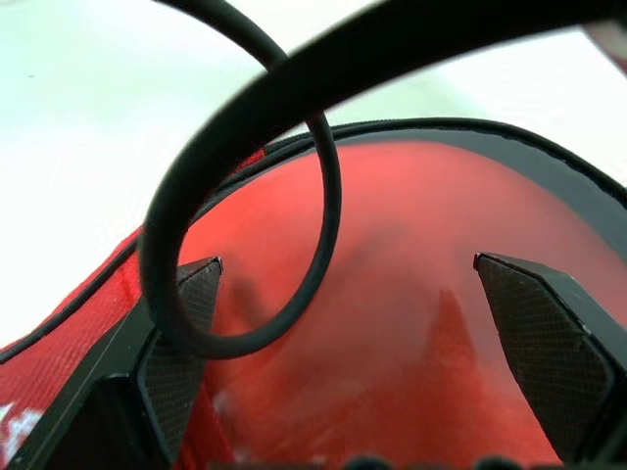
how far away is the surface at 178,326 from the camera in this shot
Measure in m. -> 0.066 metres
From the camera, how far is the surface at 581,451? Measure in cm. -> 6.4 centimetres
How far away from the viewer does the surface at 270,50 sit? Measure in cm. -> 7.4 centimetres
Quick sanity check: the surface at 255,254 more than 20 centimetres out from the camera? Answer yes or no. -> no
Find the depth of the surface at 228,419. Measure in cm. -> 9.1 centimetres
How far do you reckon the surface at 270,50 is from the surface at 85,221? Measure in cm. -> 10.6 centimetres
